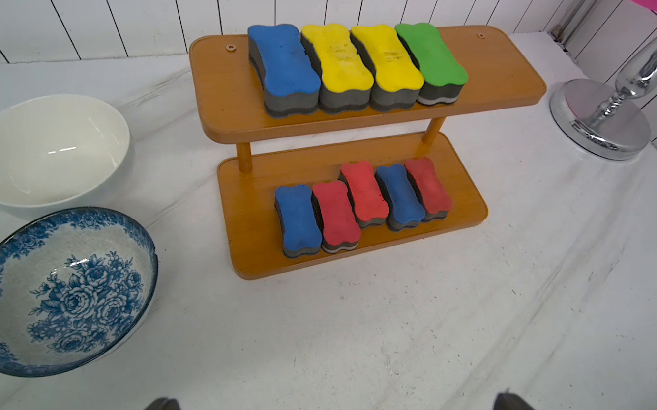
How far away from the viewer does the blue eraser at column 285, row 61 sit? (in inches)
Depth: 8.9 in.

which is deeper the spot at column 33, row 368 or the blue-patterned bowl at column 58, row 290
Probably the blue-patterned bowl at column 58, row 290.

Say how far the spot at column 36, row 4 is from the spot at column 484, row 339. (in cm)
Roughly 60.2 cm.

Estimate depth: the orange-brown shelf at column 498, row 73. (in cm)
Roughly 29.6 cm.

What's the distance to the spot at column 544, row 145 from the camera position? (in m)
I'd estimate 0.478 m.

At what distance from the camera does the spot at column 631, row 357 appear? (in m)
Approximately 0.331 m.

